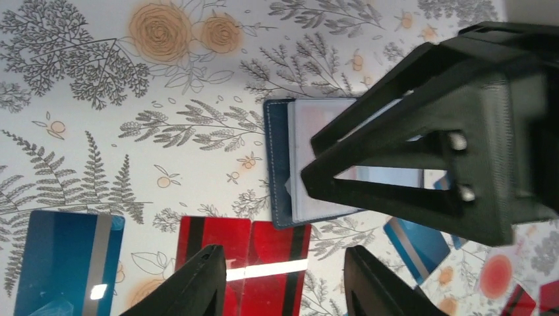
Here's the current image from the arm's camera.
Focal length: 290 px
**Question:** If I tell you to grab whichever is farther right in the image, which do you take, the red credit card located at column 266, row 251 or the teal credit card located at column 74, row 240?
**Answer:** the red credit card

**Question:** In a left-right mirrored copy of the photo, which side of the red credit card located at column 266, row 251 is the teal credit card located at column 74, row 240 on, left or right?
**Answer:** right

